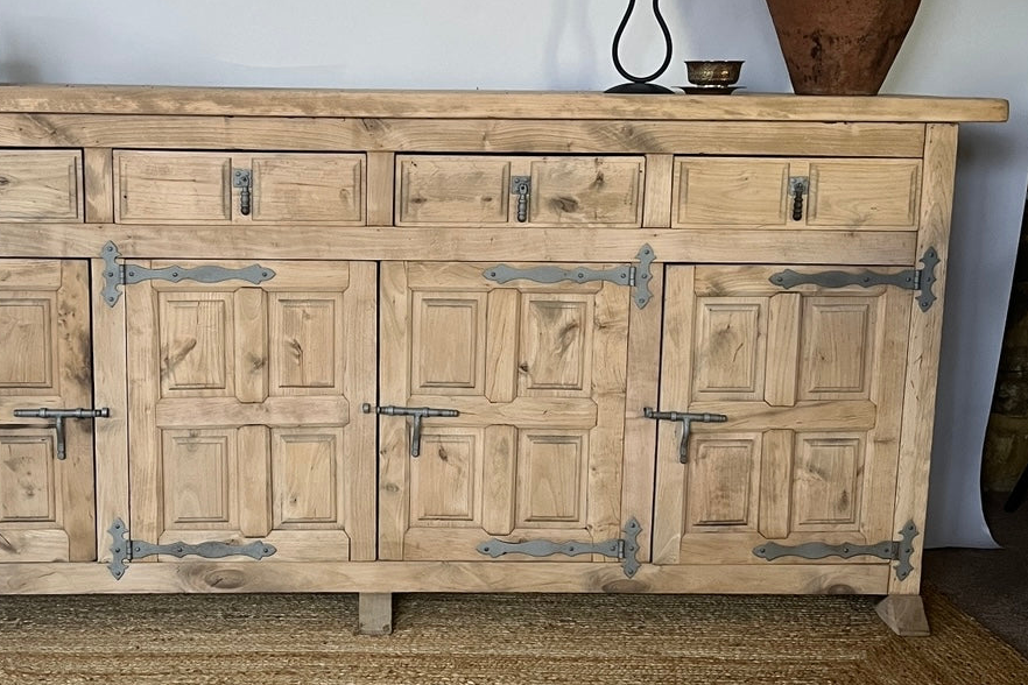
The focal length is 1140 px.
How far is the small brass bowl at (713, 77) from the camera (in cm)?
194.4
